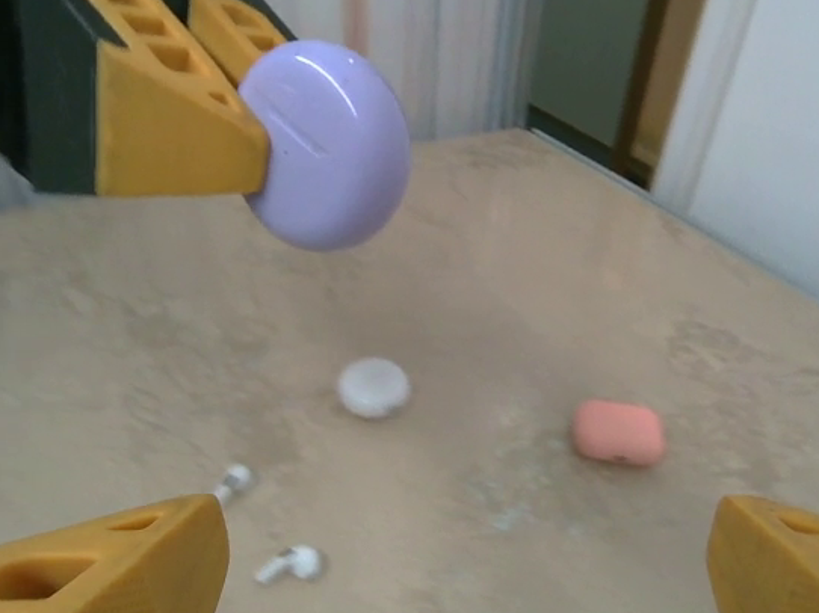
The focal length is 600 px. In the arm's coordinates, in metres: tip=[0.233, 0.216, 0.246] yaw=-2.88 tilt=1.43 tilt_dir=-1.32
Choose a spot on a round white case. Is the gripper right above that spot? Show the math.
Round white case: at (373, 387)
Spot straight below the gripper: below the picture
Error right in the picture ≈ -0.051 m
Error up in the picture ≈ 0.250 m
Picture right, in the arm's axes = (cos(yaw), sin(yaw)) = (cos(-2.88), sin(-2.88)) = (-0.966, -0.259)
Picture up, in the arm's axes = (-sin(yaw), cos(yaw)) = (0.259, -0.966)
Move = error right × picture right + error up × picture up = -0.051 × (-0.966, -0.259) + 0.250 × (0.259, -0.966) = (0.114, -0.228) m
New position = tip + move = (0.233, 0.216) + (0.114, -0.228) = (0.347, -0.012) m
Length of the move = √(0.114² + (-0.228)²) = 0.255 m
Lined up (within 0.02 m)? 0.255 ≥ 0.02, so no
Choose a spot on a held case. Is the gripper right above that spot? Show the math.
Held case: at (322, 144)
Spot straight below the gripper: below the picture
Error right in the picture ≈ -0.035 m
Error up in the picture ≈ 0.073 m
Picture right, in the arm's axes = (cos(yaw), sin(yaw)) = (cos(-2.88), sin(-2.88)) = (-0.966, -0.259)
Picture up, in the arm's axes = (-sin(yaw), cos(yaw)) = (0.259, -0.966)
Move = error right × picture right + error up × picture up = -0.035 × (-0.966, -0.259) + 0.073 × (0.259, -0.966) = (0.053, -0.061) m
New position = tip + move = (0.233, 0.216) + (0.053, -0.061) = (0.286, 0.155) m
Length of the move = √(0.053² + (-0.061)²) = 0.081 m
Lined up (within 0.02 m)? 0.081 ≥ 0.02, so no
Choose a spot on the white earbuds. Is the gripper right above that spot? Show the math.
White earbuds: at (233, 477)
Spot straight below the gripper: below the picture
Error right in the picture ≈ -0.125 m
Error up in the picture ≈ 0.174 m
Picture right, in the arm's axes = (cos(yaw), sin(yaw)) = (cos(-2.88), sin(-2.88)) = (-0.966, -0.259)
Picture up, in the arm's axes = (-sin(yaw), cos(yaw)) = (0.259, -0.966)
Move = error right × picture right + error up × picture up = -0.125 × (-0.966, -0.259) + 0.174 × (0.259, -0.966) = (0.166, -0.136) m
New position = tip + move = (0.233, 0.216) + (0.166, -0.136) = (0.399, 0.080) m
Length of the move = √(0.166² + (-0.136)²) = 0.215 m
Lined up (within 0.02 m)? 0.215 ≥ 0.02, so no
